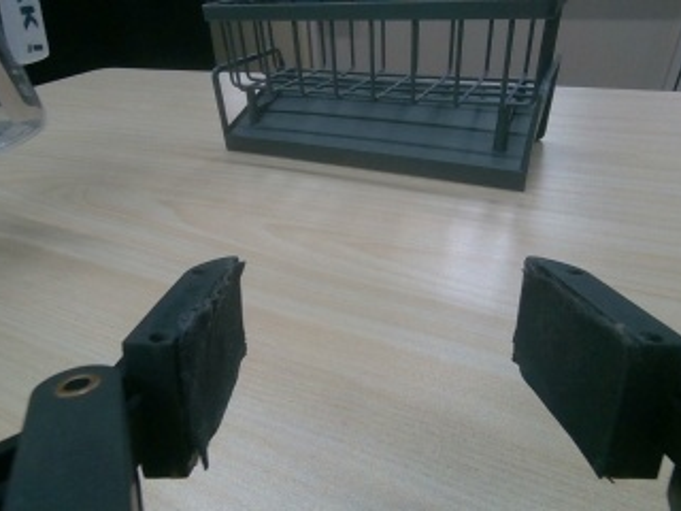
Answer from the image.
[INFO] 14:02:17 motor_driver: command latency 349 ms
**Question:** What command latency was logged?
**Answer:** The logged command latency was 349 ms.

**Question:** please estimate depth for the basket located at <388, 96>
Report lengths in millimetres. Just the number.
**Answer:** 352

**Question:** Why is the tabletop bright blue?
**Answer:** The tabletop isn't blue; it's a light wood colour.

**Question:** What's the camera's distance to the point at <588, 348> in millimetres? Just the number.
**Answer:** 76

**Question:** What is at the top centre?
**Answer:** It is a dark wire rack with a solid tray-like base.

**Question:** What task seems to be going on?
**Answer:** A robot gripper with open jaws seems to be getting ready to handle something on the table.

